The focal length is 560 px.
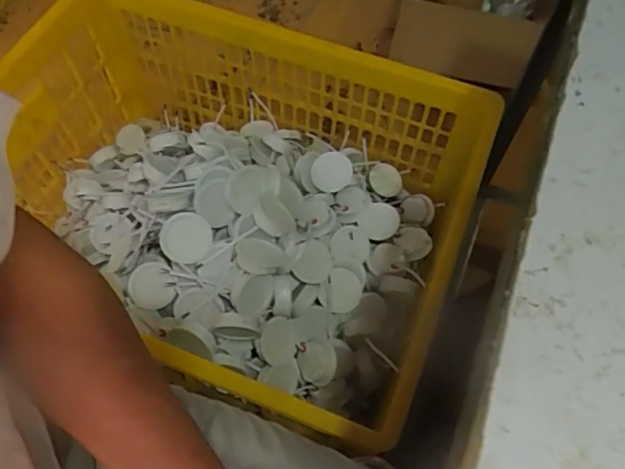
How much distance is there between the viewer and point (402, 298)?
3.064 feet

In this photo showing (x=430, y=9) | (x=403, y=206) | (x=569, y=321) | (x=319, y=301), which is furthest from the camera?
(x=430, y=9)

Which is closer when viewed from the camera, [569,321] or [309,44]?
[569,321]

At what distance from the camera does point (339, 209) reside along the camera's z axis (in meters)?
0.99

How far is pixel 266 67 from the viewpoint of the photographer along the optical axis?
3.491ft

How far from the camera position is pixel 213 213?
83.2 cm

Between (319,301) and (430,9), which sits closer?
(319,301)

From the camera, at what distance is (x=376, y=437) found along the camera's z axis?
67.4 centimetres

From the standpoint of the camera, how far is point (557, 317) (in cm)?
41.4

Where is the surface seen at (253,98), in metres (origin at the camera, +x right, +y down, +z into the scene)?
(-0.124, -0.286, 1.184)

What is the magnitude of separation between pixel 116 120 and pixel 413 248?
744mm

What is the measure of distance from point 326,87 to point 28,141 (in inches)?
22.37

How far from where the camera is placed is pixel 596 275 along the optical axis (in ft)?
1.41

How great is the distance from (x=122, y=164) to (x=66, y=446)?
874 mm

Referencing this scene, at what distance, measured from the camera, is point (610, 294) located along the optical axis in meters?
0.42

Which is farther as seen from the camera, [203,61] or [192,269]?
[203,61]

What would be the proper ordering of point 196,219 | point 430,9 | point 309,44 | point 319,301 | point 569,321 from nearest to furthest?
1. point 569,321
2. point 196,219
3. point 319,301
4. point 309,44
5. point 430,9

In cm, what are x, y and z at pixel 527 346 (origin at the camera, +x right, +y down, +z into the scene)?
(15.3, 7.9, 40.1)

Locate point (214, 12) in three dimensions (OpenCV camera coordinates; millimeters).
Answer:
(-176, -397, 1008)

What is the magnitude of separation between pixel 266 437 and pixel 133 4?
2.909ft

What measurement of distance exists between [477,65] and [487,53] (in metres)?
0.03

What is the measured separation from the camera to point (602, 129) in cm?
50.0

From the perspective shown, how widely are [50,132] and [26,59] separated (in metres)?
0.19
